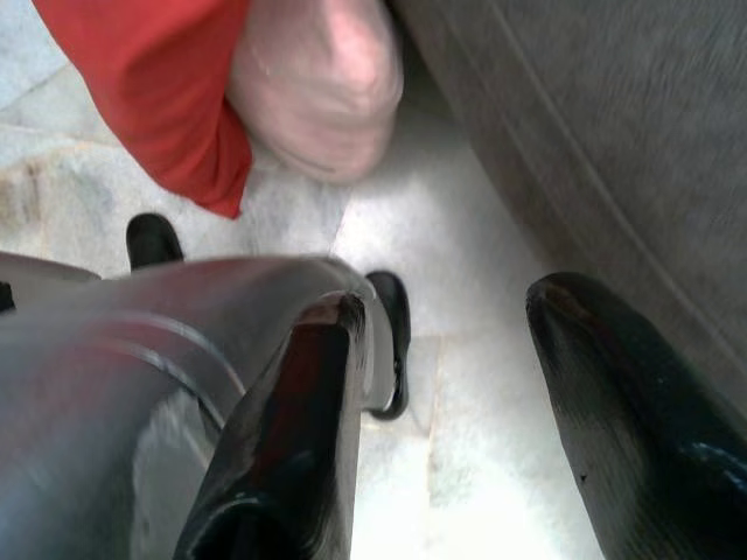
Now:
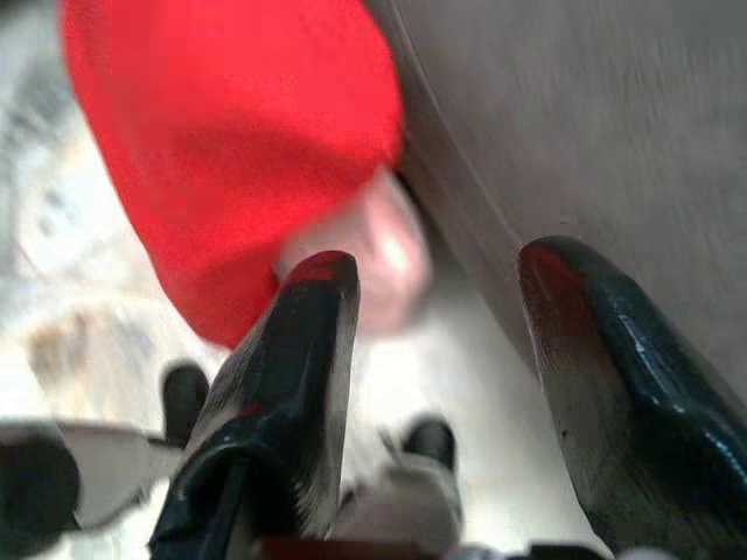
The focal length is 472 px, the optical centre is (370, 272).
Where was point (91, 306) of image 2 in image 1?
[41, 153]
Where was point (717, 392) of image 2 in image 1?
on the gripper
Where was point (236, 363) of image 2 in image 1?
on the gripper
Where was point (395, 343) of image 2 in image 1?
[368, 196]
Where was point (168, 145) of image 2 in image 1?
out of view
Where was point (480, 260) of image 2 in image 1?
[454, 58]
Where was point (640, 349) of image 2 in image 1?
on the gripper
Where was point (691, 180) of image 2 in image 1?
out of view
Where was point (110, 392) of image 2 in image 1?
[71, 244]
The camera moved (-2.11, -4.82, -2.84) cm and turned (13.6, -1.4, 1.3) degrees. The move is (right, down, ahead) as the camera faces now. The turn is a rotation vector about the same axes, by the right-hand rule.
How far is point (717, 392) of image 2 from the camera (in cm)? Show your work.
In image 1: it moves with the camera, so can't triangulate
Depth: about 5.7 cm
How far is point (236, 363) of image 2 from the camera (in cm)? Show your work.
In image 1: it moves with the camera, so can't triangulate
Depth: about 6.4 cm
